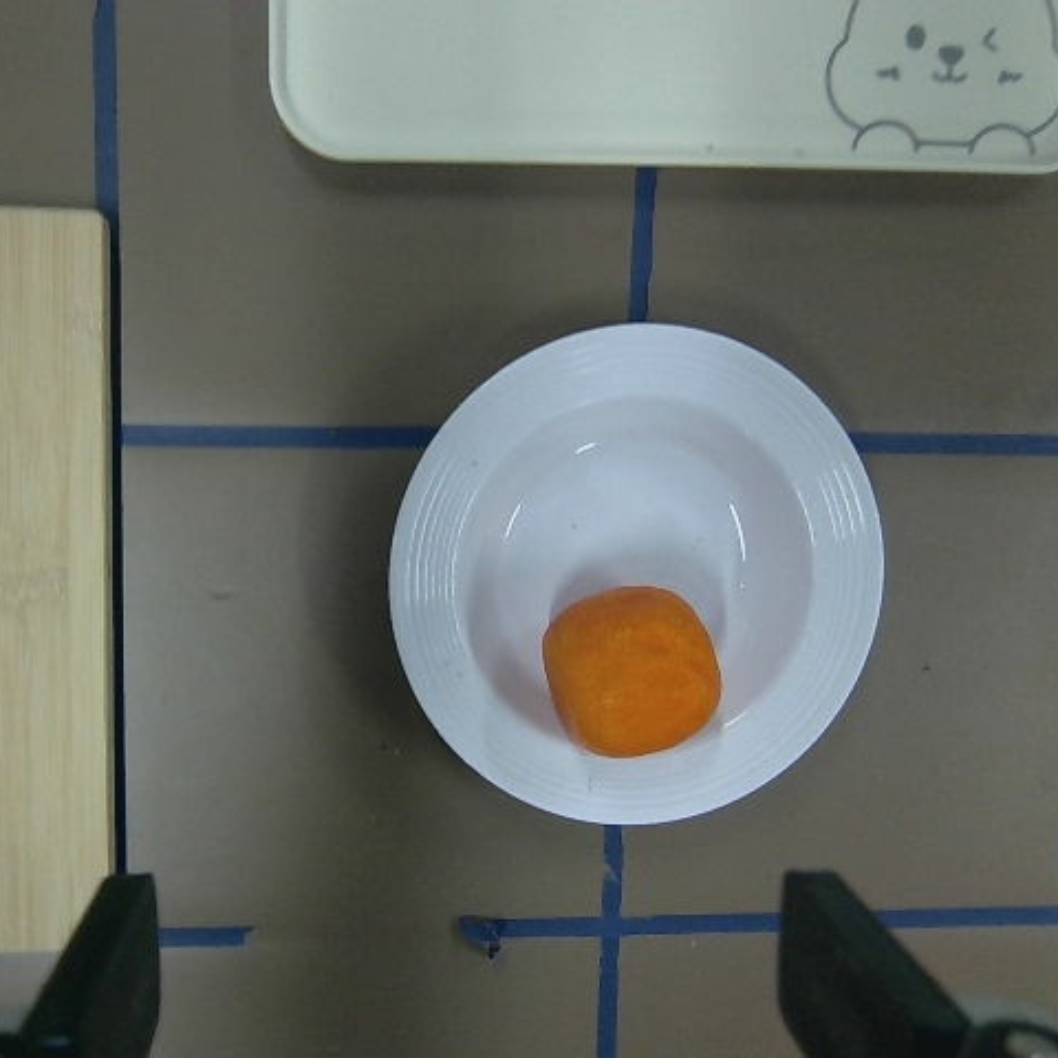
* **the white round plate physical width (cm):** 22.1
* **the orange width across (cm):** 7.0
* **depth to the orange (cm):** 42.2
